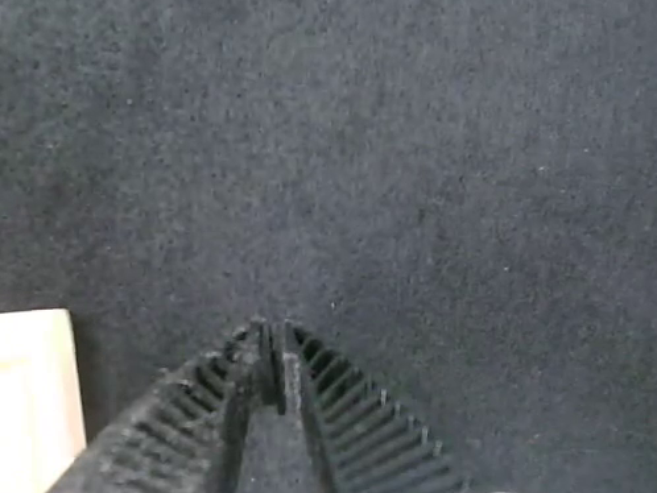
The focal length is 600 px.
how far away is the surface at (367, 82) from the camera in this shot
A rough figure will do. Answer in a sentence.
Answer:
The distance between the camera and the surface at (367, 82) comes out to 14 cm.
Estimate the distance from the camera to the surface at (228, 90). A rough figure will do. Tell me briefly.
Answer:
The surface at (228, 90) is at a depth of 14 cm.
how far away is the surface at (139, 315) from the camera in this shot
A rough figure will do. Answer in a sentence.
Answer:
Relative to the camera, the surface at (139, 315) sits at a depth of 15 cm.
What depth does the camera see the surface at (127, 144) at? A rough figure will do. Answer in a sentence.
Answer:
The estimated depth of the surface at (127, 144) from the camera is 14 cm.
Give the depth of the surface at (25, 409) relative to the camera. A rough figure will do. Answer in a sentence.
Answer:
From where the picture was taken, the surface at (25, 409) is about 14 cm away.
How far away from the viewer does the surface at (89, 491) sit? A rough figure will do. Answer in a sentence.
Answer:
The camera is separated from the surface at (89, 491) by 8 cm.
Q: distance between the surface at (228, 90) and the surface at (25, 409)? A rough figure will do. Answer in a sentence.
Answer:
The Euclidean distance from the surface at (228, 90) to the surface at (25, 409) measures 9 cm.
